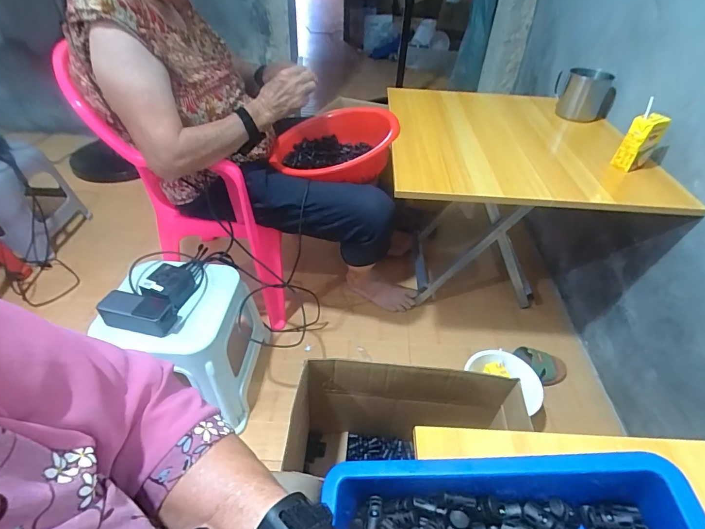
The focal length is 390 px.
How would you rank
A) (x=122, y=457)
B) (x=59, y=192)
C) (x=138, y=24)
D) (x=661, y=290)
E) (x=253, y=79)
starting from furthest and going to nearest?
1. (x=59, y=192)
2. (x=253, y=79)
3. (x=661, y=290)
4. (x=138, y=24)
5. (x=122, y=457)

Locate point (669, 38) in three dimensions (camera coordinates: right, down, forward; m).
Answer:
(0.708, -0.505, 0.852)

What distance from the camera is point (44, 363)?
23.3 cm

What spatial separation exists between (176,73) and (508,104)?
905 millimetres

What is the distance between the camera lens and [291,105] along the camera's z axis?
82.8 centimetres

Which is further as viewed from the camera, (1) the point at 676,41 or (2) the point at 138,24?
(1) the point at 676,41

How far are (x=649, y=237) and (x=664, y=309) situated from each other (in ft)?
0.536

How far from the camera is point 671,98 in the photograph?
2.767 ft

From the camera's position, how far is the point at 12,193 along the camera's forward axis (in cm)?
120.3

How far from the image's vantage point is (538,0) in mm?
1426

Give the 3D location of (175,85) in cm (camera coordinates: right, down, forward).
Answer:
(-35.9, -36.6, 78.9)

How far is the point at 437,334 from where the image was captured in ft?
3.625

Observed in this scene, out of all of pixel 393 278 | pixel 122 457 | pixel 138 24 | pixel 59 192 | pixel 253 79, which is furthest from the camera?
pixel 59 192

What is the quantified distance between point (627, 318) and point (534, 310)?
287 millimetres

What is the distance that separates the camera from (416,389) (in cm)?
70.4

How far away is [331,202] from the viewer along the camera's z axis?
32.48 inches

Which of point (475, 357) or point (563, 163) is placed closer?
point (475, 357)

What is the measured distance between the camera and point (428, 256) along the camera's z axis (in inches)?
56.05

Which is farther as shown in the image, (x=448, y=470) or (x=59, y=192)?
(x=59, y=192)

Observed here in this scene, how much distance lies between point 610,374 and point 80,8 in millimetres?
1384

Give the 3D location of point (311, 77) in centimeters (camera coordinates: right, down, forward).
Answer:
(-8.8, -40.3, 83.2)

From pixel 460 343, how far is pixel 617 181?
553mm

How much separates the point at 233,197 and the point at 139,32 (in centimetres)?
34.1
